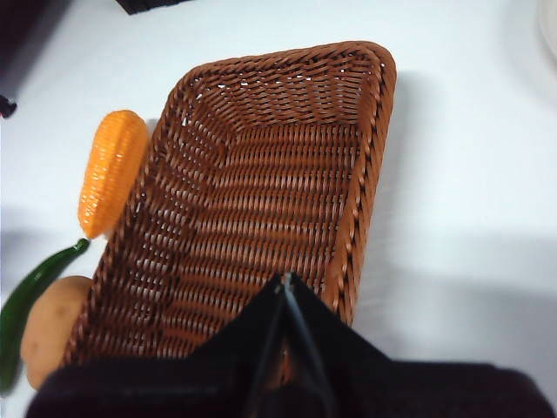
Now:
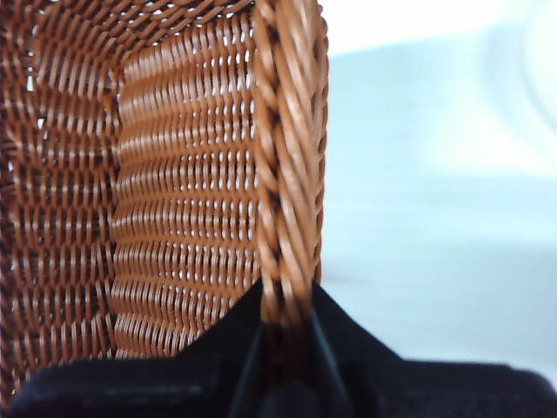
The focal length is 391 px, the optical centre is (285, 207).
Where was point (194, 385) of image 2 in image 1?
on the gripper
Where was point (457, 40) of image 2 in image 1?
[469, 23]
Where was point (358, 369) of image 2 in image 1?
on the gripper
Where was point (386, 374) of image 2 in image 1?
on the gripper
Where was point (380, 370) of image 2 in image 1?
on the gripper
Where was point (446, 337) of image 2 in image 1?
[464, 280]
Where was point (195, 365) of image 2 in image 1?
on the gripper
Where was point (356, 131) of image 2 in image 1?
hidden
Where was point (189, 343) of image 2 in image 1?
on the gripper
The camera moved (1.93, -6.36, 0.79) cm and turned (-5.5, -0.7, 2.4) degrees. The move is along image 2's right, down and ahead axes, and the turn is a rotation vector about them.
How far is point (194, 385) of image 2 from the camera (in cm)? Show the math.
Same point in image 1: it moves with the camera, so can't triangulate
Depth by eye ~ 6.1 cm
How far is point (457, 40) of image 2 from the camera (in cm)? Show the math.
Same point in image 1: (469, 23)
Lens distortion: small
Without the rotation = (469, 23) rotated by (5.5, 0.7, -2.4) degrees = (476, -35)
Parallax in y = -35 - 40 = -75 px
Pixels from centre = -35 - 207 = -242 px
Depth = (focal length * move down - pixels from centre * move ahead) / parallax = (391 * (-6.36) - (-242) * 0.79) / (-75) = (-2486.76 - (-191.18)) / (-75) = -2295.58 / (-75) = 30.6 cm
